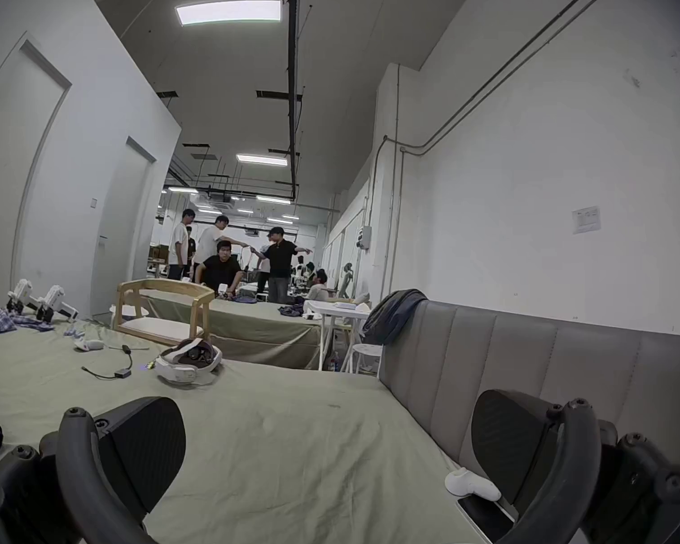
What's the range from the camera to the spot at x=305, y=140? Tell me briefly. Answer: 691cm or so.
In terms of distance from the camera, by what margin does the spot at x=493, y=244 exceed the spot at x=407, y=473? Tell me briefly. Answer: Estimated 174cm.
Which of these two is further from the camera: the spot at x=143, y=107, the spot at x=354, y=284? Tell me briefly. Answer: That's the spot at x=354, y=284.
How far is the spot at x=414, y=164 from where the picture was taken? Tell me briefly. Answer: Approximately 401cm.
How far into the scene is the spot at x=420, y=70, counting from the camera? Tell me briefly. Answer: Estimated at 403cm.
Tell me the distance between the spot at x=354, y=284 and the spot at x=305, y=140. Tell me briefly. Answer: 487cm or so.
